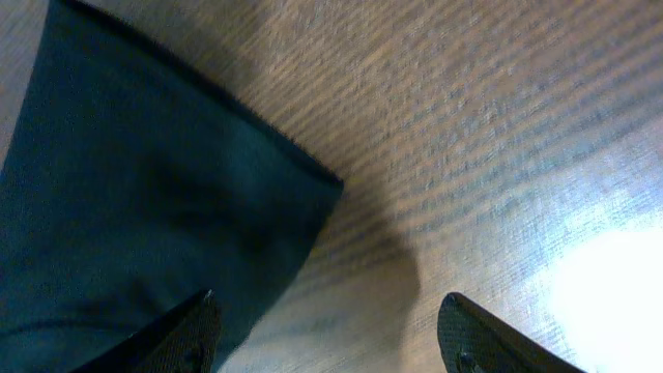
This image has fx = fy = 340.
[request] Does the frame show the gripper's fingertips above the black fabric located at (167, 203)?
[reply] no
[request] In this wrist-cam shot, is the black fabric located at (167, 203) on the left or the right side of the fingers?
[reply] left
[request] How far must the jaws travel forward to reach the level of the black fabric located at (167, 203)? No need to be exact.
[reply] about 4 cm
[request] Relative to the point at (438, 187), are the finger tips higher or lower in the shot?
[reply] lower
